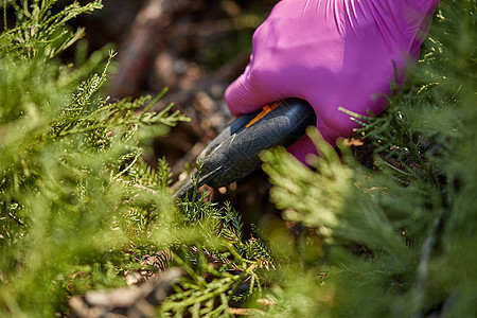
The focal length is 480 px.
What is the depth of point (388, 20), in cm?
30.3
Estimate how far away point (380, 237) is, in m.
0.253
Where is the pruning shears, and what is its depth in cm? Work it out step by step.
Pixel: (249, 143)
Opposite edges: (174, 194), (308, 104)
Size in pixels = √((308 - 174)² + (194 - 104)²) = 161 px
Real size ≈ 11.5 cm
Depth = focal length · real size / size in pixels = 480 · 11.5 / 161 = 34.3 cm
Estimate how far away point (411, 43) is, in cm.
30.9
